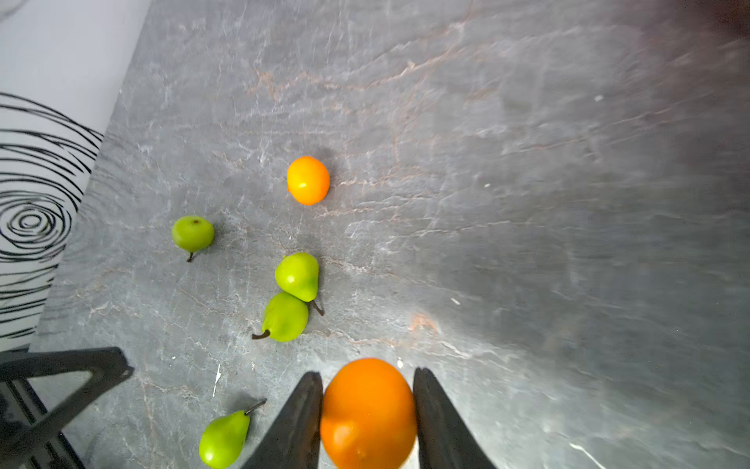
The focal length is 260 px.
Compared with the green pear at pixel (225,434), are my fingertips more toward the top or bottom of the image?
top

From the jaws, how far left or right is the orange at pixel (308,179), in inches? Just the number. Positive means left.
1.6

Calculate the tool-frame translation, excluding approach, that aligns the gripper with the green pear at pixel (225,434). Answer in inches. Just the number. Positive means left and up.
(3.9, -4.7)

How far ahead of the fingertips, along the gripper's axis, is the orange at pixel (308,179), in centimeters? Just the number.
12.4

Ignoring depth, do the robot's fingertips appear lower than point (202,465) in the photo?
no

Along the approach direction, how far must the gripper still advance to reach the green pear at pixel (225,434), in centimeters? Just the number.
4.7

